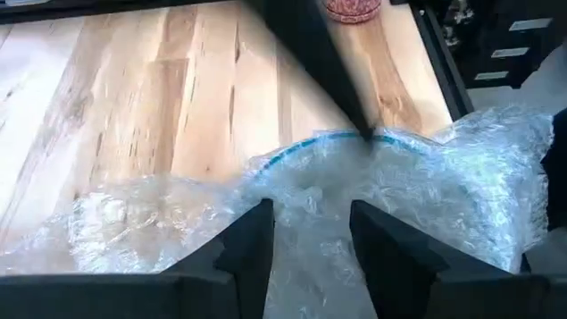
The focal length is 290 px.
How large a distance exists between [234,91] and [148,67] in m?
0.09

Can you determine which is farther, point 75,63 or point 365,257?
point 75,63

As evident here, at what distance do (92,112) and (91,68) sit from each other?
0.05 m

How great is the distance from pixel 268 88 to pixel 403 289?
19.4 centimetres

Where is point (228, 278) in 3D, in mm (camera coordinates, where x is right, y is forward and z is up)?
(-10, 53, -22)

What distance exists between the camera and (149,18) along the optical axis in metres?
0.28

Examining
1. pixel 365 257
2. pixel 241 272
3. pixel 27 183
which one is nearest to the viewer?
pixel 241 272

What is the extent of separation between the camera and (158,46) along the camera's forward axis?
0.27 meters

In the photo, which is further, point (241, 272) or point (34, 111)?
point (34, 111)

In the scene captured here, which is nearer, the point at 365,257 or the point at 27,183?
the point at 365,257

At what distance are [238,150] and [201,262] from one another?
157 mm

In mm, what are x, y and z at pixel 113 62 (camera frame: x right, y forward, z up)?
(-153, 262, 88)

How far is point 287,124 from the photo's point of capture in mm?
219

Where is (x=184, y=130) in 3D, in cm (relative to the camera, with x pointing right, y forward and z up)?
(-7.7, 22.5, 2.3)

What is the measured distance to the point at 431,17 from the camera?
0.25m

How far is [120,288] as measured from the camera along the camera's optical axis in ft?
0.11

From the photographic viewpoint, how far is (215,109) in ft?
0.76

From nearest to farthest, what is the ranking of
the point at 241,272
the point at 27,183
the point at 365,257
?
the point at 241,272
the point at 365,257
the point at 27,183

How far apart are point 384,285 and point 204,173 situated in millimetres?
160

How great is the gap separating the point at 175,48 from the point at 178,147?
102 mm

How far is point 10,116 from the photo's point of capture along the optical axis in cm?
24.3

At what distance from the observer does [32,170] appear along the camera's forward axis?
0.720 feet

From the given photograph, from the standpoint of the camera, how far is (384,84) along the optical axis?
0.23 m
